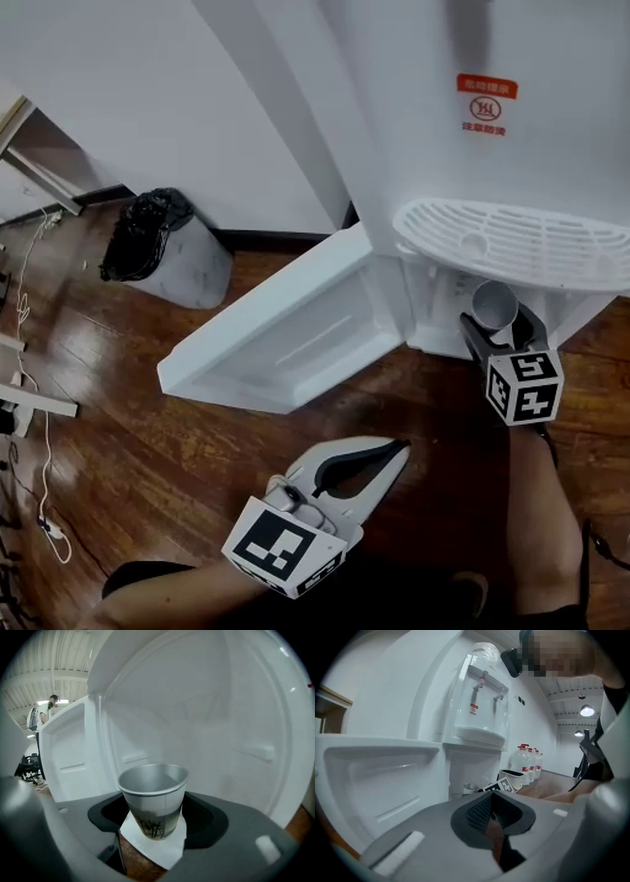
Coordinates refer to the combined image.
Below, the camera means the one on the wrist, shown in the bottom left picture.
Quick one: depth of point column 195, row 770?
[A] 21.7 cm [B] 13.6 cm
A
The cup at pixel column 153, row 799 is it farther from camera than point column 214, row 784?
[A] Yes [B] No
B
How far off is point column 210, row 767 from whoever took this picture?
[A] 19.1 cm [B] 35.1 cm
A
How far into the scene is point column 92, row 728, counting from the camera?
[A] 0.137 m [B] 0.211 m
A
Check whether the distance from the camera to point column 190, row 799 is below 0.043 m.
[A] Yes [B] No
B
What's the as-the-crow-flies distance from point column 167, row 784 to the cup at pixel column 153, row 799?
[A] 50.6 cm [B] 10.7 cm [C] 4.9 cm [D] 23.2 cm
C
